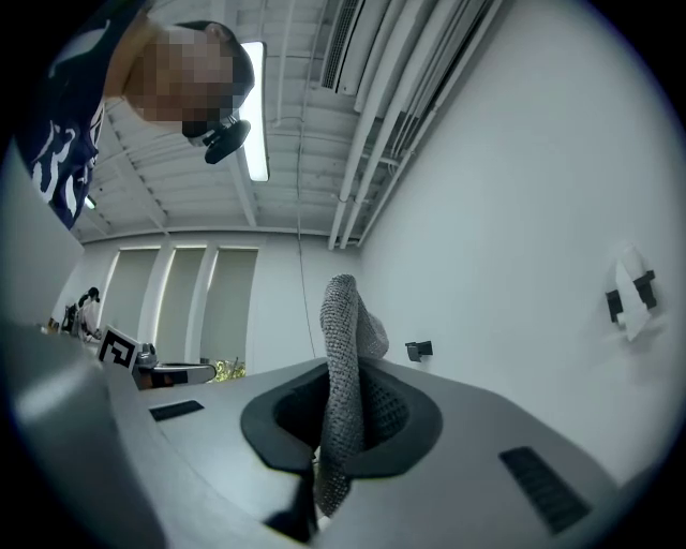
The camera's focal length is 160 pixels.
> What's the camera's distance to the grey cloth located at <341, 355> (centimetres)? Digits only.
8.7
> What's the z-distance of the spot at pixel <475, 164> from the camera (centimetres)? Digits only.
72.3
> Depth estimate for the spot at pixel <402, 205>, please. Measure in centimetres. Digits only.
154.6
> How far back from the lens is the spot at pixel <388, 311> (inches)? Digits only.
69.3
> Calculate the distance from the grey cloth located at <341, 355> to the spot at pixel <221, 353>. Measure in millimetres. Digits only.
2762
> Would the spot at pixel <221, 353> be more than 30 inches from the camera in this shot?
Yep.
